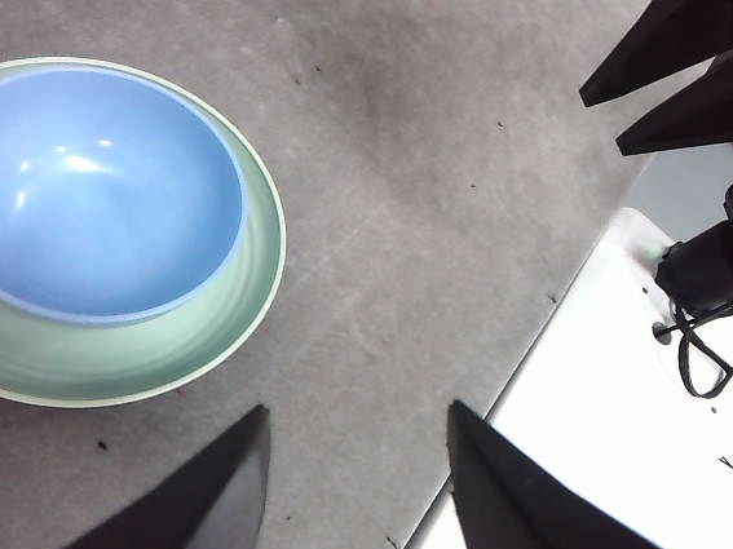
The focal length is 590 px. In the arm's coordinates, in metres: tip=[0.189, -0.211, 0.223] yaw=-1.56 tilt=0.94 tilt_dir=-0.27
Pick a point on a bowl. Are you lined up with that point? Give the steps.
Bowl: at (95, 195)
Spot straight below the gripper: (221, 538)
Gap right in the picture ≈ -0.090 m
Gap up in the picture ≈ 0.165 m
Picture right, in the arm's axes = (cos(yaw), sin(yaw)) = (cos(-1.56), sin(-1.56)) = (0.011, -1.000)
Picture up, in the arm's axes = (-sin(yaw), cos(yaw)) = (1.000, 0.011)
Move = gap right × picture right + gap up × picture up = -0.090 × (0.011, -1.000) + 0.165 × (1.000, 0.011) = (0.164, 0.092) m
New position = tip + move = (0.189, -0.211) + (0.164, 0.092) = (0.353, -0.119) m
Distance to move = √(0.164² + 0.092²) = 0.188 m
Lined up (within 0.02 m)? 0.188 ≥ 0.02, so no
